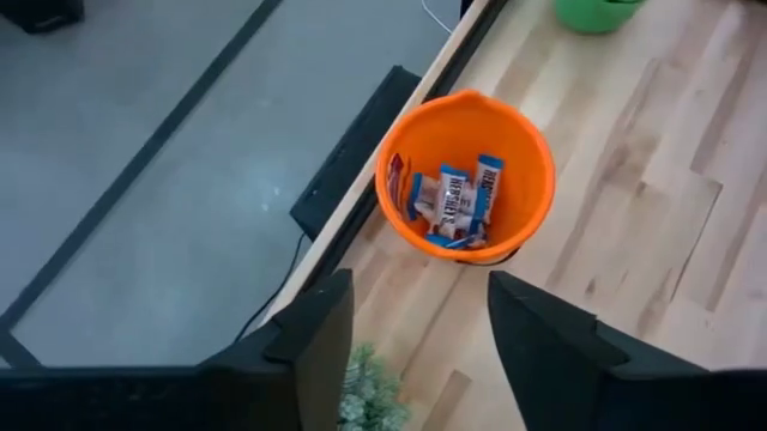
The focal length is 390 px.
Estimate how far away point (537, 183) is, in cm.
38.2
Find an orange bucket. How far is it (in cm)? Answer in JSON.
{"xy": [461, 126], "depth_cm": 42.4}
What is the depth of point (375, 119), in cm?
92.8
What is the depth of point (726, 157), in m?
0.489
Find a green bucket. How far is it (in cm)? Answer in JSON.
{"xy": [573, 17], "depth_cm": 52.9}
